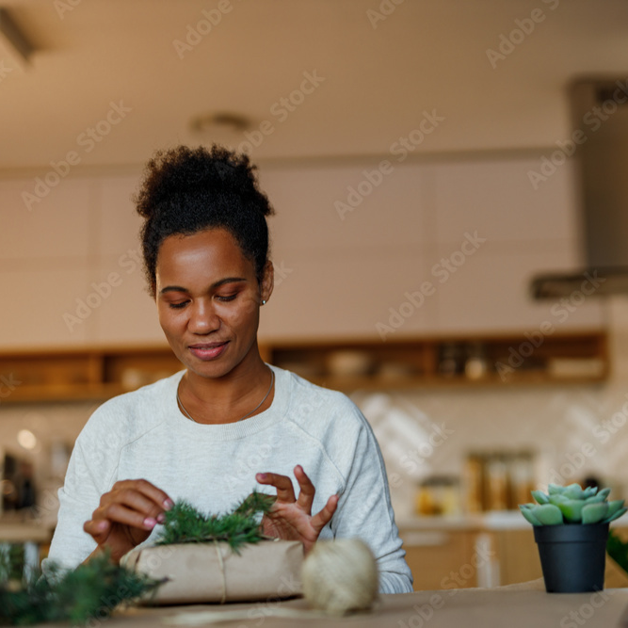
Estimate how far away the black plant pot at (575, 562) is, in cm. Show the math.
Edge pixels: (533, 533), (609, 533)
True size: about 9.0 cm
Apparent size = 609 - 533 = 76 px
Focal length: about 890 px
Distance = focal length * true size / apparent size = 890 * 9.0 / 76 = 105.4 cm
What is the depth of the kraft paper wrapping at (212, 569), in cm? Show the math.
Edge pixels: (121, 564), (303, 557)
True size: about 20.1 cm
Apparent size = sqrt((303 - 121)^2 + (564 - 557)^2) = 182 px
Distance = focal length * true size / apparent size = 890 * 20.1 / 182 = 98.3 cm
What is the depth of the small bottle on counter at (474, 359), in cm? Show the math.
Edge pixels: (476, 342), (476, 380)
True size: about 20.0 cm
Apparent size = 380 - 342 = 38 px
Distance = focal length * true size / apparent size = 890 * 20.0 / 38 = 468.4 cm
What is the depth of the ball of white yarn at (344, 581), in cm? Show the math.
Edge pixels: (300, 576), (378, 576)
True size: about 7.7 cm
Apparent size = 378 - 300 = 78 px
Distance = focal length * true size / apparent size = 890 * 7.7 / 78 = 87.9 cm
